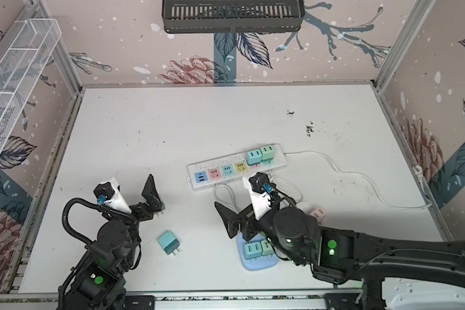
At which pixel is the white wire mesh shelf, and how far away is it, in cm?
(3, 90), 79.5 cm
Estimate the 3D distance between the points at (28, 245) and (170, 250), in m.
0.41
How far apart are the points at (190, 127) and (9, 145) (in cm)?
54.0
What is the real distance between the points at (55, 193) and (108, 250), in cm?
47.2
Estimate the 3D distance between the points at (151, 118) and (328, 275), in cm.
77.6
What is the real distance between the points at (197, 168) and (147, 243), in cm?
24.9
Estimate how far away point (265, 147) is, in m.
0.96
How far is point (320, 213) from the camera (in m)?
0.83
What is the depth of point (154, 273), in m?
0.83
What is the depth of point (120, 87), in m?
1.27
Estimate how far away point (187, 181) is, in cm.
96.5
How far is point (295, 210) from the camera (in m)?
0.56
